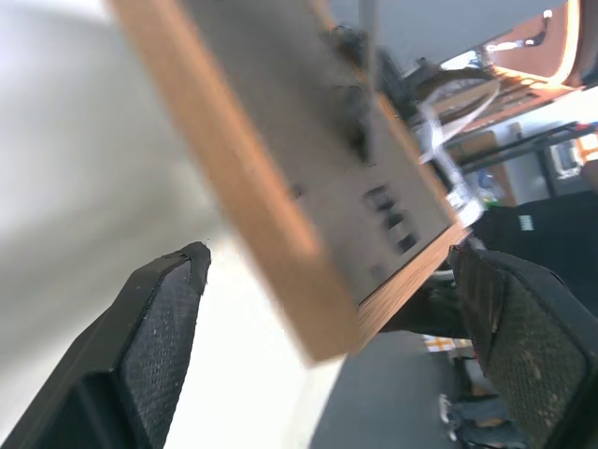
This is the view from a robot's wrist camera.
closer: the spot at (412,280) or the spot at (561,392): The spot at (561,392)
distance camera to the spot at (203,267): 9.7 cm
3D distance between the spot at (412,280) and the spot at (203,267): 7.6 cm
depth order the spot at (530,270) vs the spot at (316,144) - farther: The spot at (316,144)
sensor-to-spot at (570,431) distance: 6.2 cm
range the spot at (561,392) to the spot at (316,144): 9.4 cm
